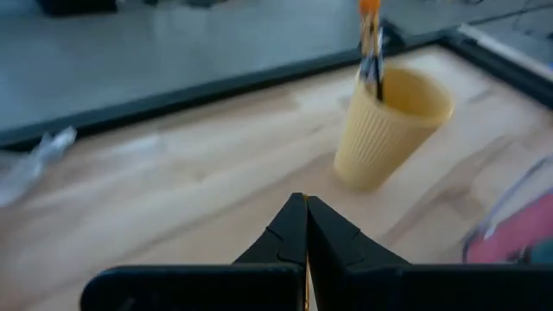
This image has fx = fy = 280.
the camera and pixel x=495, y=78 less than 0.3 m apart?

No

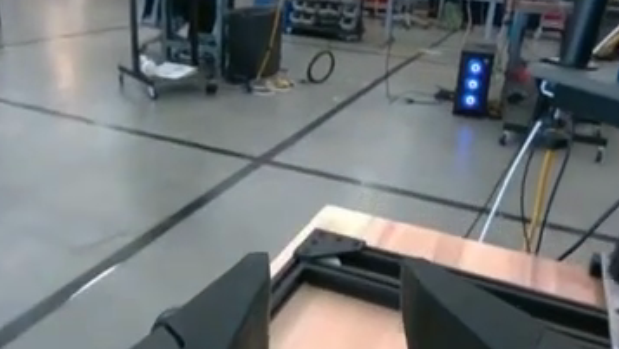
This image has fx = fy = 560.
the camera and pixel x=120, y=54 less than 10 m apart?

Yes

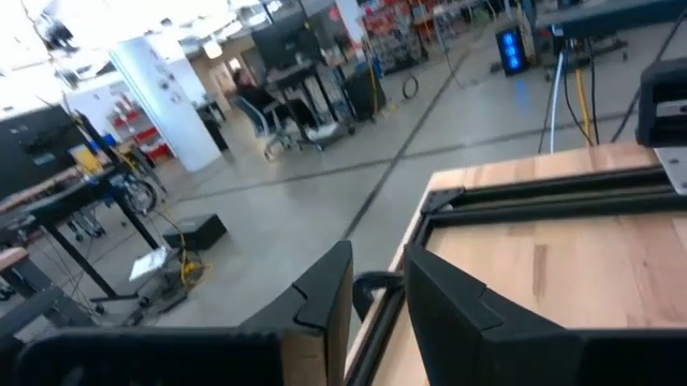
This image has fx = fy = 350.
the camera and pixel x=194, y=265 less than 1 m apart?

No

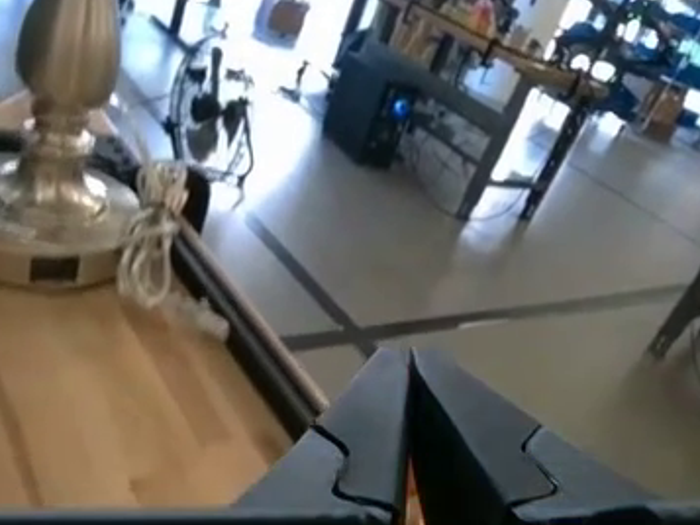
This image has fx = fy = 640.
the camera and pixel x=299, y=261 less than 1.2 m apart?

No

